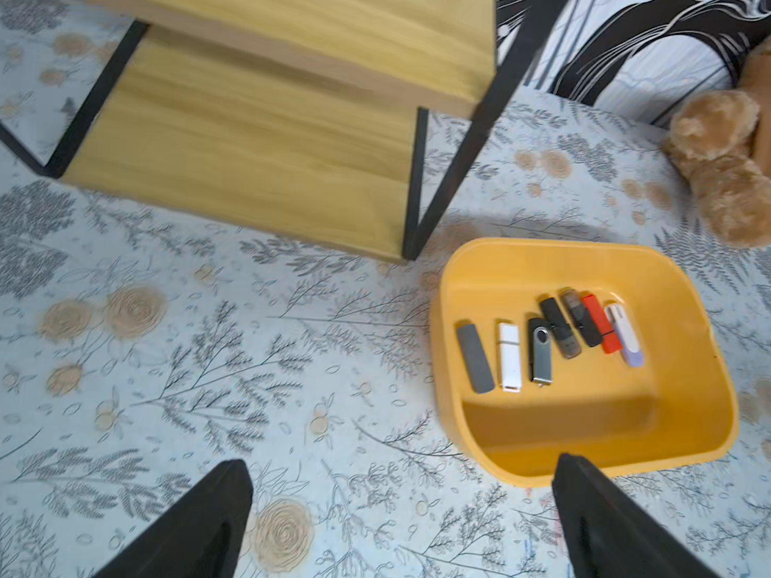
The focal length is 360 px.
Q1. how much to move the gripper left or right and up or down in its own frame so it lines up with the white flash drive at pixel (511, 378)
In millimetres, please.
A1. Right: 101 mm, then down: 126 mm.

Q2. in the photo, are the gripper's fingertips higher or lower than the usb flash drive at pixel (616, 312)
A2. Lower.

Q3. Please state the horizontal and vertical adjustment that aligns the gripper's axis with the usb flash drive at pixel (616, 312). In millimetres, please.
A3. Right: 222 mm, then down: 107 mm.

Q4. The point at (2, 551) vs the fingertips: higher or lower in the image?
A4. Lower.

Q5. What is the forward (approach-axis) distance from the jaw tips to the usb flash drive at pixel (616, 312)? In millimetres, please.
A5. 233 mm.

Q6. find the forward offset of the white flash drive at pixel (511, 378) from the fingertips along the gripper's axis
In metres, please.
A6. 0.167 m.

